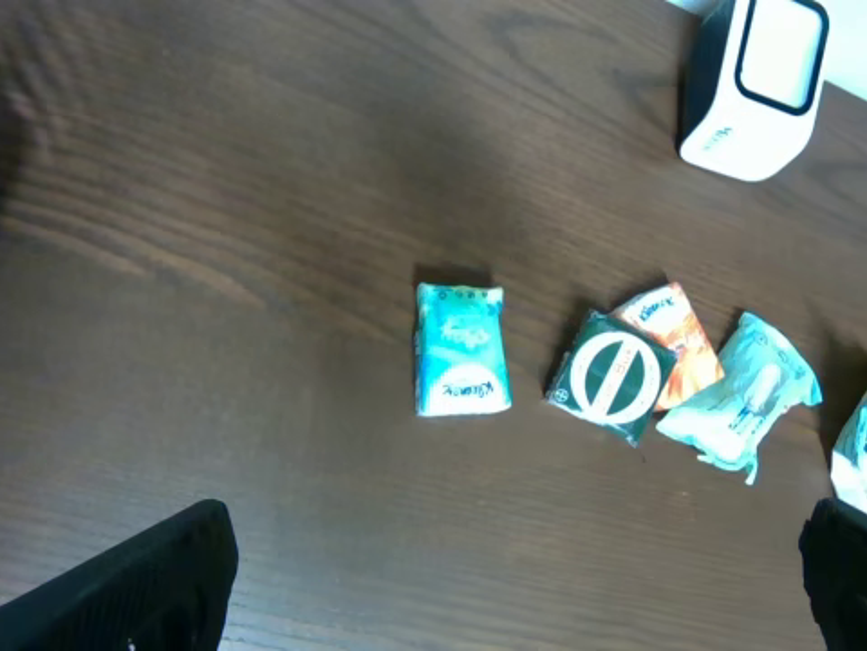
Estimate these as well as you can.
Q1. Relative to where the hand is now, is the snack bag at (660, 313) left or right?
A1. Easy: right.

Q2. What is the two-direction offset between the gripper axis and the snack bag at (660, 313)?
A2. Shift 3.8 inches right and 3.6 inches down.

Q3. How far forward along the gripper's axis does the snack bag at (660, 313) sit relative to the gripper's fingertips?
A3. 11.1 inches more.

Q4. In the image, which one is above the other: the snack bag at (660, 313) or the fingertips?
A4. In the image, the snack bag at (660, 313) is above the fingertips.

